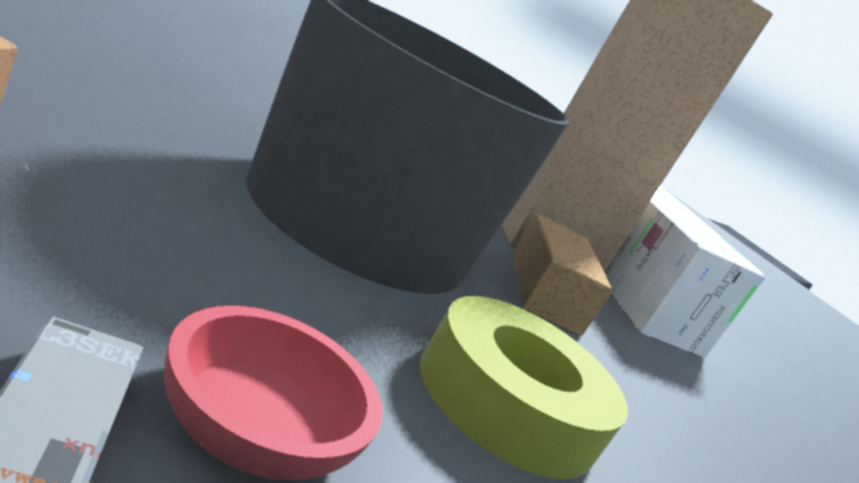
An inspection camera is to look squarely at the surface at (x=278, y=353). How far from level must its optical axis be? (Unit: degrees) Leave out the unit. 30
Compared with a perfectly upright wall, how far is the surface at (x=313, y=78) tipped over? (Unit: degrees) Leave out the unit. 3
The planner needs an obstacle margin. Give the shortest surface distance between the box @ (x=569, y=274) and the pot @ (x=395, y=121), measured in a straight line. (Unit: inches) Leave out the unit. 1.0
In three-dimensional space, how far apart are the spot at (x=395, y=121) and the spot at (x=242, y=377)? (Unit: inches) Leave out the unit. 4.0
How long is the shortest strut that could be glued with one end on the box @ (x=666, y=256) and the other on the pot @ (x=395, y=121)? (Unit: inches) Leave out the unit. 3.9
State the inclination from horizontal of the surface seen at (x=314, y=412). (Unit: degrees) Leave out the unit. 1
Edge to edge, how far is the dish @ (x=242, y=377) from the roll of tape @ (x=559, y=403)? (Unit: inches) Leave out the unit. 1.4
